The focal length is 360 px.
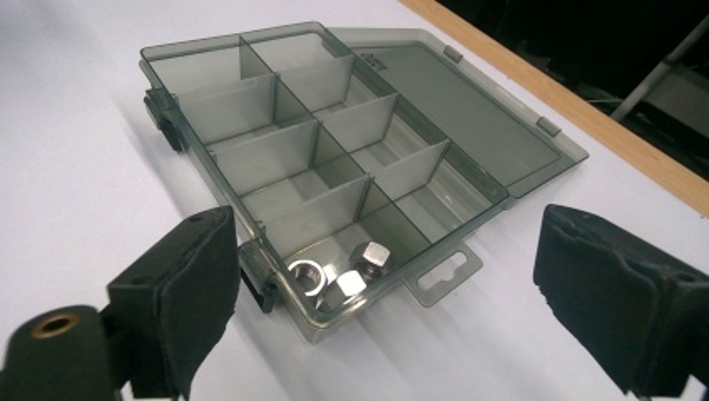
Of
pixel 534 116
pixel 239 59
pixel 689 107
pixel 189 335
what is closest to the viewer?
pixel 189 335

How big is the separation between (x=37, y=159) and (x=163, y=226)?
0.085m

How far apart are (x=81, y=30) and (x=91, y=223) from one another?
188 millimetres

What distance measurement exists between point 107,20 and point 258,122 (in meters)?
0.174

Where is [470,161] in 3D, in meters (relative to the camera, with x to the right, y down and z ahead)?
(0.068, -0.023, 0.211)

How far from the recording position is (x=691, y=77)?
3.835ft

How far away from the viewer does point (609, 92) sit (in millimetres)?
1379

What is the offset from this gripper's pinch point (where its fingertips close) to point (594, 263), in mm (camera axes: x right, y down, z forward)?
(40, 6, -39)

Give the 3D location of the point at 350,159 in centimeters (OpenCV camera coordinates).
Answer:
(-0.2, -2.2, 19.4)

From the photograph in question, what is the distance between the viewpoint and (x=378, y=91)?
0.255m

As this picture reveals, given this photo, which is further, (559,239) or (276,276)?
(276,276)

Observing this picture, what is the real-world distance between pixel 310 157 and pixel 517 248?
14.5cm

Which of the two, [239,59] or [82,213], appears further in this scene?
[239,59]

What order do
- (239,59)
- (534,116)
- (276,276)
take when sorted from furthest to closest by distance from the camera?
(534,116)
(239,59)
(276,276)

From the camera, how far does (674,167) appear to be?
0.326 meters

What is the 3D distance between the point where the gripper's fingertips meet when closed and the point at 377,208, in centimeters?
8.1

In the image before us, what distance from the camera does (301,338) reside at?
0.172 metres

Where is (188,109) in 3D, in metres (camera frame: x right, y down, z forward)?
(-0.094, -0.051, 0.205)

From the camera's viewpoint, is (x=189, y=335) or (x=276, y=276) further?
(x=276, y=276)

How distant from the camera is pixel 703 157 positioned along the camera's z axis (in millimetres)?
1248

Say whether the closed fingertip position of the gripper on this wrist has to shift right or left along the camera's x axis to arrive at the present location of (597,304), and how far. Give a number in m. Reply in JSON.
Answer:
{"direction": "right", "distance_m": 0.041}

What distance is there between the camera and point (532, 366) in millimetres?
187

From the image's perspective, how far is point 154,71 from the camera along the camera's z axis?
0.668ft

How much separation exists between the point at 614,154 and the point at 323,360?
1.024ft

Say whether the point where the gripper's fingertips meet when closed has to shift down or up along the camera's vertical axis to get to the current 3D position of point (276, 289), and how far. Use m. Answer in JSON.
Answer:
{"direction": "down", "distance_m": 0.032}

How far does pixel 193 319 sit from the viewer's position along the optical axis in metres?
0.070

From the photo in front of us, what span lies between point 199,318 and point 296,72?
0.192 metres
